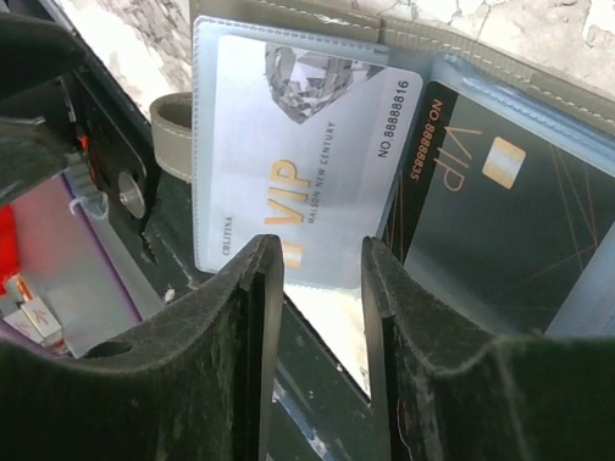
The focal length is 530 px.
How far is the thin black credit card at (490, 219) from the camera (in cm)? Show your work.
True size ~ 5.3 cm
Endpoints: (400, 170), (582, 270)
Size in the image = sqrt((582 - 400)**2 + (270 - 170)**2) = 208 px
Distance from the camera = focal length * true size / size in the image = 530 * 5.3 / 208 = 13.5 cm
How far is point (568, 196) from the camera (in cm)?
11.6
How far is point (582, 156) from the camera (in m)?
0.112
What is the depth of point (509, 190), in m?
0.126
